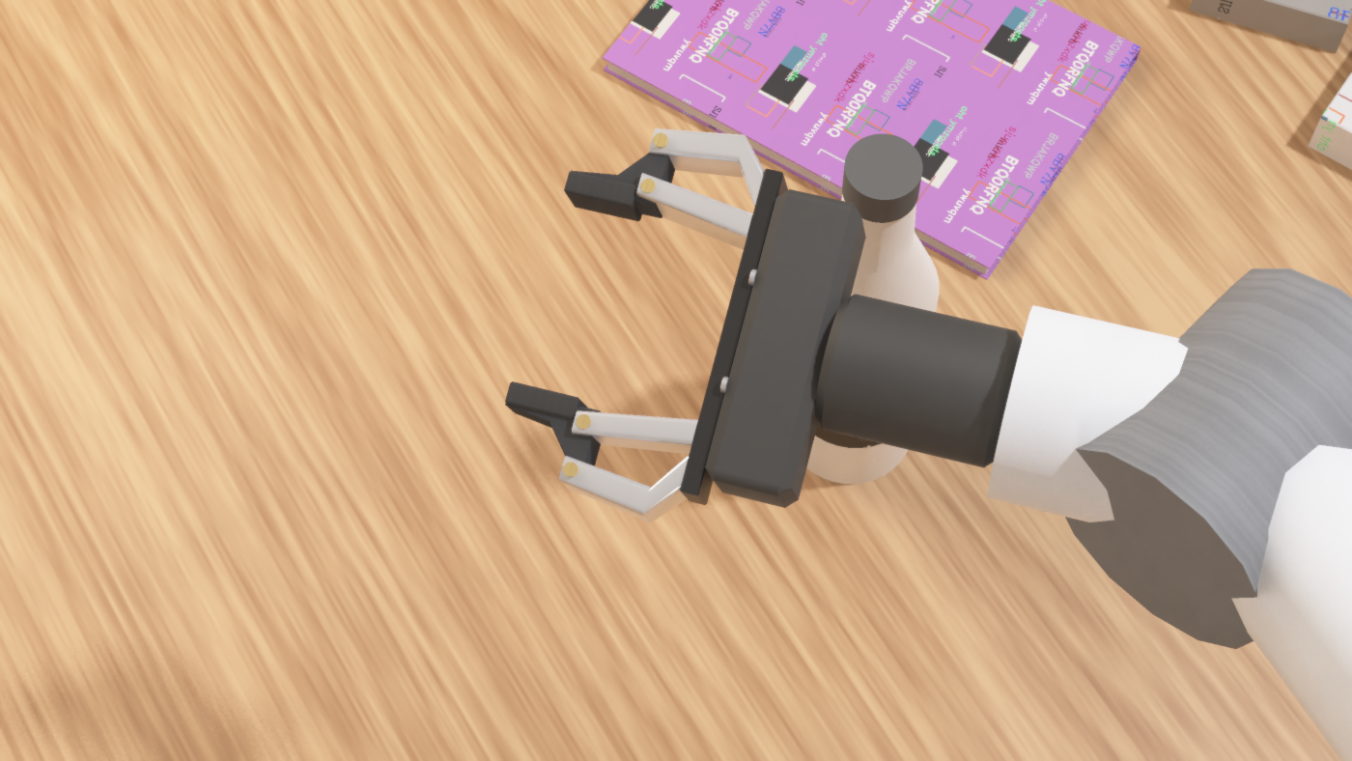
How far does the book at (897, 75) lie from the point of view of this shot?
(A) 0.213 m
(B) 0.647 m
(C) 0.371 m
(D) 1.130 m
D
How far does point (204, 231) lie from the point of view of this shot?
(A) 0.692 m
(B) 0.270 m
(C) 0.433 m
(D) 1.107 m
D
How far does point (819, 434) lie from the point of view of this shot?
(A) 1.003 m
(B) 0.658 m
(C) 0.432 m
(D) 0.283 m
A
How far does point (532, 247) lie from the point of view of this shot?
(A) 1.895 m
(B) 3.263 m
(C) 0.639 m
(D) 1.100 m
D
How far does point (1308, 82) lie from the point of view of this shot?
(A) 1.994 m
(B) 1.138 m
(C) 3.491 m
B
